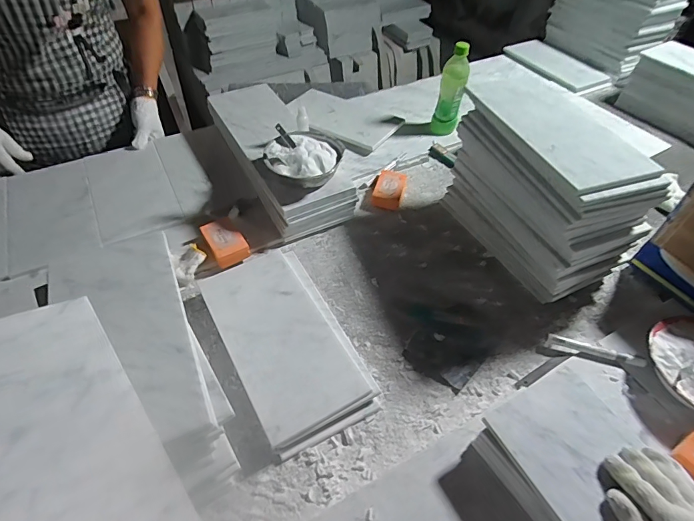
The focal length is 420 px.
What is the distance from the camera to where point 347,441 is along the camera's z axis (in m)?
0.56

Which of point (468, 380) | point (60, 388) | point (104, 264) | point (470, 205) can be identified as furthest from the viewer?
point (470, 205)

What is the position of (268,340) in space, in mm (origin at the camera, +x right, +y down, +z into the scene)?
(-114, 117, 603)

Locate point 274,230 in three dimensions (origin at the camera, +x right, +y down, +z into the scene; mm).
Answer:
(-146, -61, 836)

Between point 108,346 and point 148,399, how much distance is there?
71 millimetres

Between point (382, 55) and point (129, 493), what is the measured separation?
7.764 feet

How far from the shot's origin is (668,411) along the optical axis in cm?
58.3

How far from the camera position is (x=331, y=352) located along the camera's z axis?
623mm

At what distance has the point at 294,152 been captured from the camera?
78.2 cm

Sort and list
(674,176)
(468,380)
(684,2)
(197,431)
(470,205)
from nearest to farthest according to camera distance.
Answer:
1. (197,431)
2. (468,380)
3. (470,205)
4. (674,176)
5. (684,2)

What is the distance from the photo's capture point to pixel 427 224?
858 mm

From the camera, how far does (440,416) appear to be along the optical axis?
1.928ft

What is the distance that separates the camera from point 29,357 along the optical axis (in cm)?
38.7

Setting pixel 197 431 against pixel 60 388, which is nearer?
pixel 60 388

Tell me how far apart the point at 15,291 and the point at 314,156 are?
566mm

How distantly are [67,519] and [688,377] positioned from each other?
0.74m

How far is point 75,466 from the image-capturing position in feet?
1.13

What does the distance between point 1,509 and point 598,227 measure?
2.361 feet

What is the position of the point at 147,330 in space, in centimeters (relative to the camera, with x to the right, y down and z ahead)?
(-23.7, 8.3, 49.4)

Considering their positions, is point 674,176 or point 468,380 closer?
point 468,380

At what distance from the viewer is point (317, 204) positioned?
781 mm

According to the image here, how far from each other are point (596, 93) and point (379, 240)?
36.99 inches

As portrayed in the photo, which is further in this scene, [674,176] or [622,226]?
[674,176]
